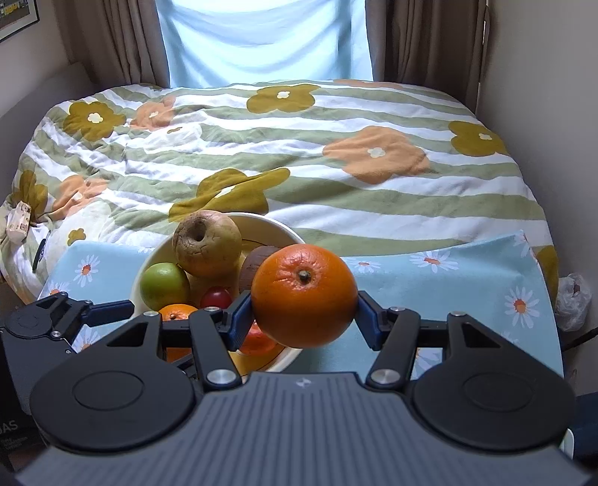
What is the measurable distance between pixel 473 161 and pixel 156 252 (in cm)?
78.2

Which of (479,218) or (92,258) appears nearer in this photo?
(92,258)

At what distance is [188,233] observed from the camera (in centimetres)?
26.1

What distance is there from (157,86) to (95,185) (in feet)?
2.795

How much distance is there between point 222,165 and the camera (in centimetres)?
75.2

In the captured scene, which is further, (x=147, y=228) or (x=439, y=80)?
(x=439, y=80)

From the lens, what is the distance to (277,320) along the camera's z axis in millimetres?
115

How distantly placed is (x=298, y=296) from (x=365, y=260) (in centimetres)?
21.8

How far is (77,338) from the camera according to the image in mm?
247

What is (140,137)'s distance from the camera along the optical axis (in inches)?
36.59

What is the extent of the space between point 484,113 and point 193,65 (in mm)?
1537

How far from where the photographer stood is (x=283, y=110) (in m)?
0.905

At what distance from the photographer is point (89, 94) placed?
1.126 m

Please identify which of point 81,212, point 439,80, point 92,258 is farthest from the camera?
point 439,80

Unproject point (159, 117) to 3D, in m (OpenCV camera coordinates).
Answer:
(-0.597, -0.469, 0.995)

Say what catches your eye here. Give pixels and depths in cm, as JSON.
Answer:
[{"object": "bowl", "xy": [288, 232], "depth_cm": 28.9}, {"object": "flowered quilt", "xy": [299, 150], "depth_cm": 75.6}]

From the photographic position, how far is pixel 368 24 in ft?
3.276

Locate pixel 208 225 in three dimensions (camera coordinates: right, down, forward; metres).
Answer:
(-0.091, -0.004, 0.260)
